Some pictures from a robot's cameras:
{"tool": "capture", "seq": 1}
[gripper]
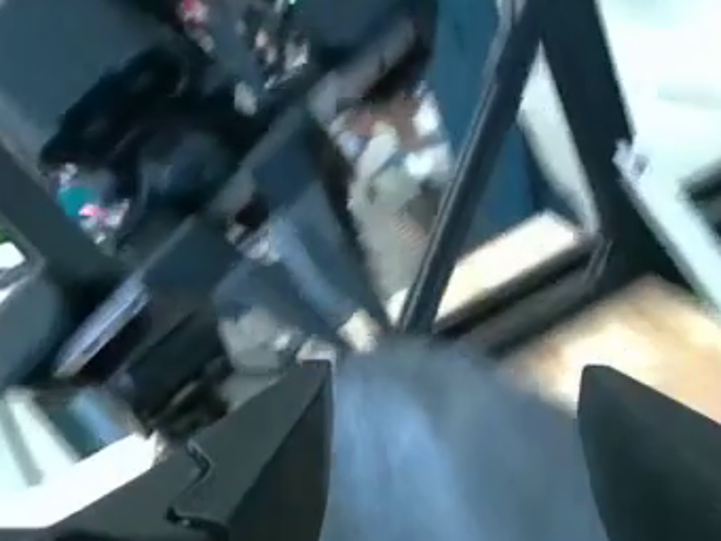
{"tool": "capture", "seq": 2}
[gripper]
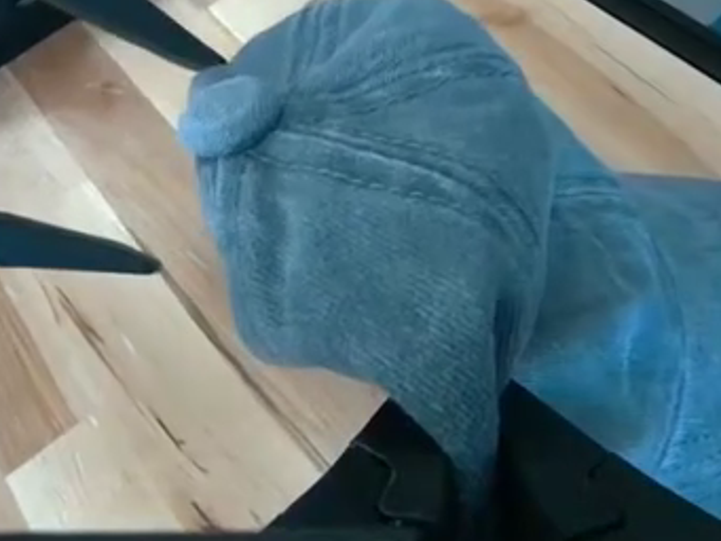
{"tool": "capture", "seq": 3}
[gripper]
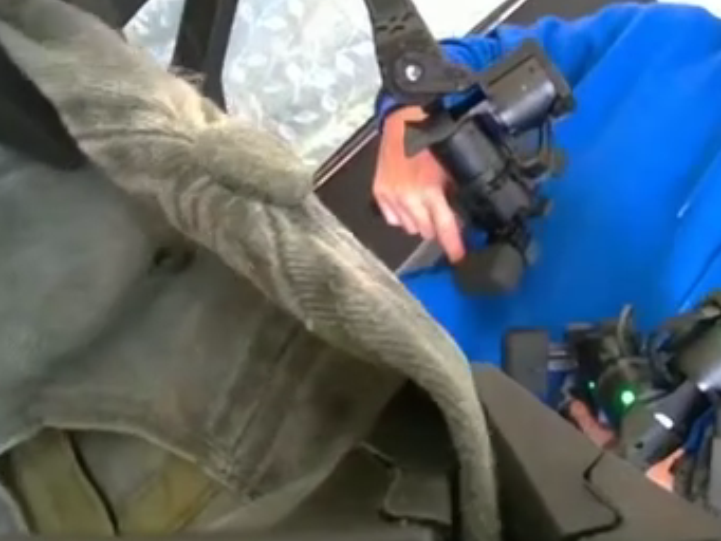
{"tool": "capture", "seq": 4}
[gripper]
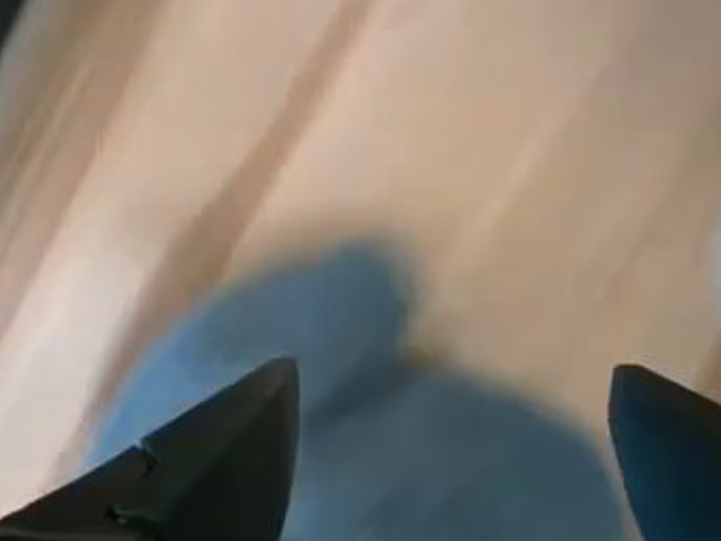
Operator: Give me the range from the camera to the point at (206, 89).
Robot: roughly 250 millimetres
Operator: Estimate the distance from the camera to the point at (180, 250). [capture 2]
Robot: roughly 296 millimetres
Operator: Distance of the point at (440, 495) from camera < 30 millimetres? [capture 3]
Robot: no
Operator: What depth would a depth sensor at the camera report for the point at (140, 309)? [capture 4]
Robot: roughly 268 millimetres
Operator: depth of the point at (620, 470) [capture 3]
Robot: roughly 69 millimetres
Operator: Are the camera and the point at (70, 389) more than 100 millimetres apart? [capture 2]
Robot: yes
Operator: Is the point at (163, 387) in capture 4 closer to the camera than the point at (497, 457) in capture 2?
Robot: no
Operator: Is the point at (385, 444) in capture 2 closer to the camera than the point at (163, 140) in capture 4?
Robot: yes
